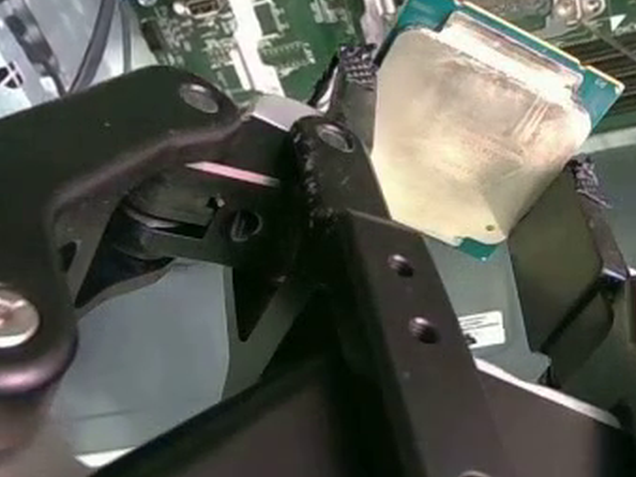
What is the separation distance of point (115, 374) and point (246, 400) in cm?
24.9

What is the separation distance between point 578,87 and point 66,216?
0.316 ft

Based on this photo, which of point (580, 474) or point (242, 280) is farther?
point (242, 280)

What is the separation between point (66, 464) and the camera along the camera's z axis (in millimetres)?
67

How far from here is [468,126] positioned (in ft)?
0.463

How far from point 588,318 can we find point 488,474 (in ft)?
0.205

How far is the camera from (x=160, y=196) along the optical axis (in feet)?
0.338

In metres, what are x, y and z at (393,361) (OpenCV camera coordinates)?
(0.007, 0.012, 0.073)

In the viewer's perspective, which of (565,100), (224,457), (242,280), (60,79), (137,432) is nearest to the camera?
(224,457)

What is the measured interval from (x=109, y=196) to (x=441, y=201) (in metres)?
0.082

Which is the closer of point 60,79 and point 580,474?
point 580,474

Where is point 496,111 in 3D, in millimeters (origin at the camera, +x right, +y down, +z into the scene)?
(34, -24, 138)

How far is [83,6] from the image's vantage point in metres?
0.339

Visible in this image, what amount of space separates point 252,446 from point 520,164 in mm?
96

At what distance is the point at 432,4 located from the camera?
13.0cm

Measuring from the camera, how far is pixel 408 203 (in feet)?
0.508

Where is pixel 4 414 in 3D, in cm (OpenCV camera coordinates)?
(-2.4, 1.4, 6.2)

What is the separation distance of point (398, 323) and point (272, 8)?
10.22 inches

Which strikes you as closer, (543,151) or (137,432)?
(543,151)

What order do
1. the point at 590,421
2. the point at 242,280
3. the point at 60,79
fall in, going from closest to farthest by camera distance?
the point at 590,421
the point at 242,280
the point at 60,79

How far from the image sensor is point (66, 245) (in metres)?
0.086

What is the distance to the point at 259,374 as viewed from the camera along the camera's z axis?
98 millimetres

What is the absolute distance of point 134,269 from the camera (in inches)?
4.04
